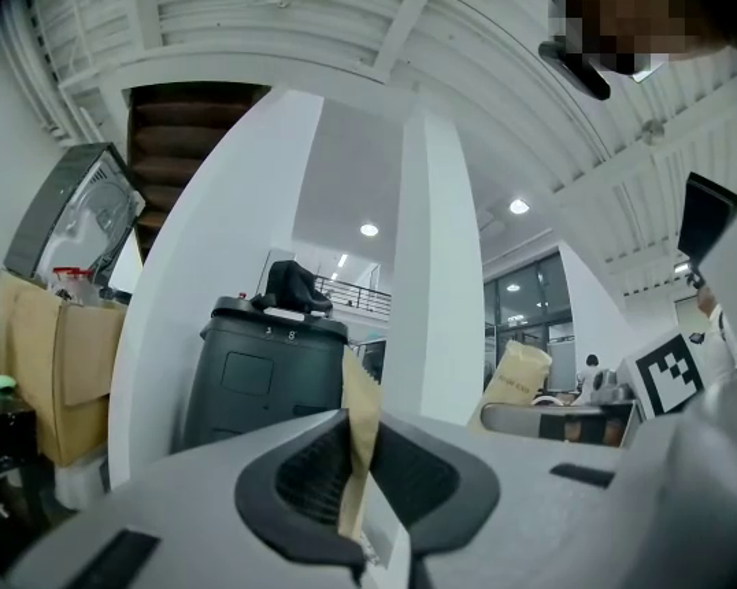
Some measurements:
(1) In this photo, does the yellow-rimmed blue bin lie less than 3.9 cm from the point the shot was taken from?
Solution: not found
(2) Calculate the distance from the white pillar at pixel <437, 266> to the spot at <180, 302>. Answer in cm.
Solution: 87.4
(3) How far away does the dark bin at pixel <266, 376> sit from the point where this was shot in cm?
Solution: 58.2
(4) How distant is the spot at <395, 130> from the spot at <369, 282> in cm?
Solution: 435.1
